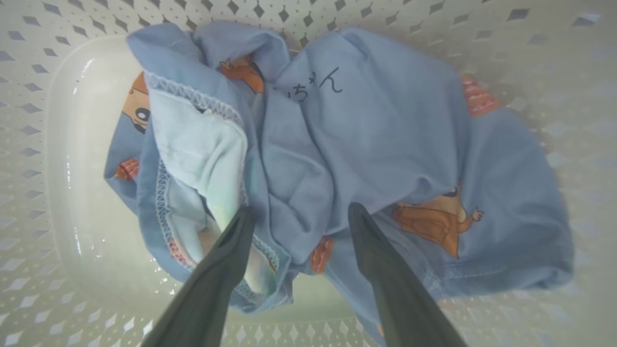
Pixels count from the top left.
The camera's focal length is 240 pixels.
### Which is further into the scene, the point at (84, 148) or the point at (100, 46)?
the point at (84, 148)

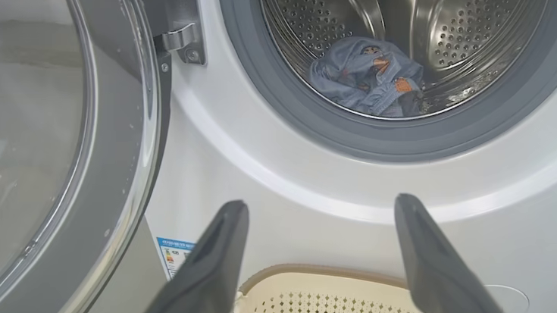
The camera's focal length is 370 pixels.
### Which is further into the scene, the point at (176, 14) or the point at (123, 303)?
the point at (123, 303)

